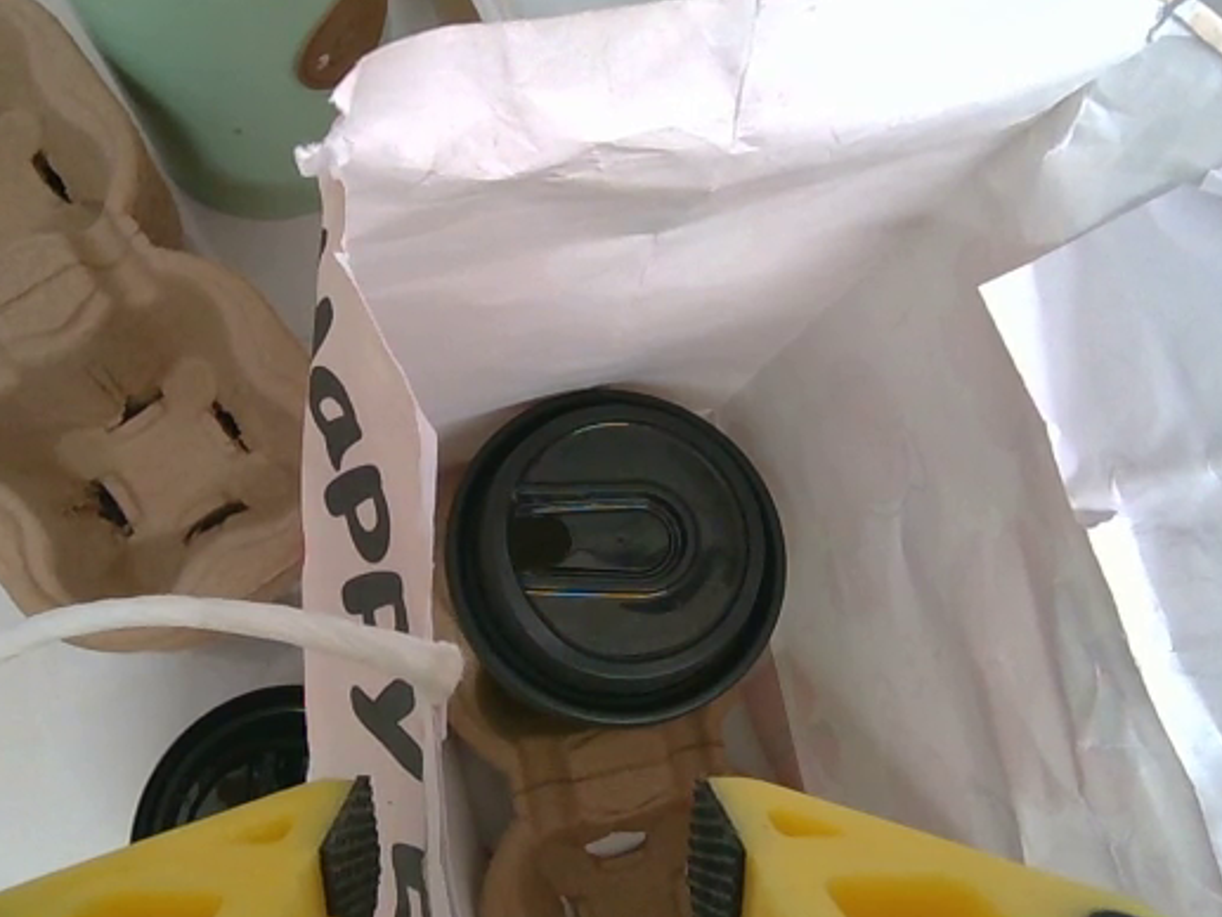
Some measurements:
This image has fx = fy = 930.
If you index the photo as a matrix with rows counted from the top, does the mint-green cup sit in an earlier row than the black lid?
Yes.
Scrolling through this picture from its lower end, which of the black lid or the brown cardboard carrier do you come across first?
The brown cardboard carrier.
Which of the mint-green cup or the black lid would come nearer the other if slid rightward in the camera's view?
The mint-green cup.
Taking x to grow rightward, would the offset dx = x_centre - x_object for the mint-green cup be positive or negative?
Positive.
